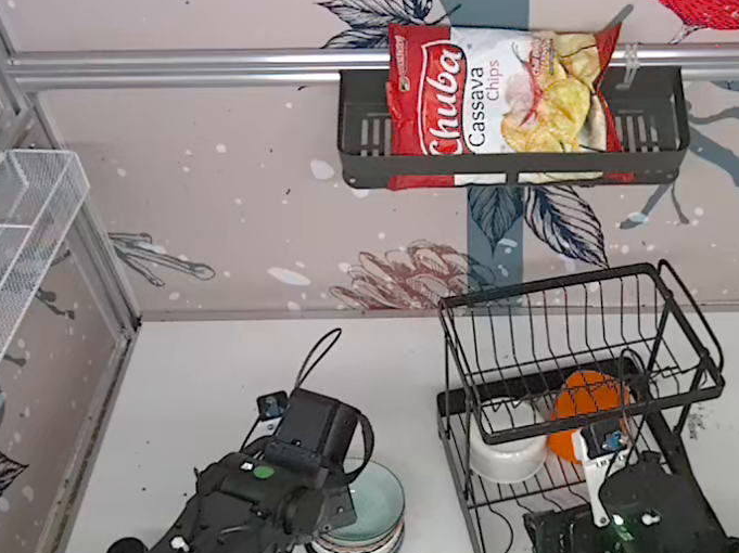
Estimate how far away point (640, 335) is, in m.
0.940
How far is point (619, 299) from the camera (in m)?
0.920
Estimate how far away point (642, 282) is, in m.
0.923
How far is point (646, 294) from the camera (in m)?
0.925
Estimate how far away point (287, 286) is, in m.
1.241
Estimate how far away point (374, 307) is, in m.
1.268
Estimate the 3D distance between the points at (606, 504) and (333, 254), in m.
0.724
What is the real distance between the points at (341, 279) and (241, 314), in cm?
18.1
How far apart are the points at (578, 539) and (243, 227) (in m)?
0.719
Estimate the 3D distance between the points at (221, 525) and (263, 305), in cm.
75.4
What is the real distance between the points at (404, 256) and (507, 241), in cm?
15.9
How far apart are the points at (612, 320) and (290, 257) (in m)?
0.528
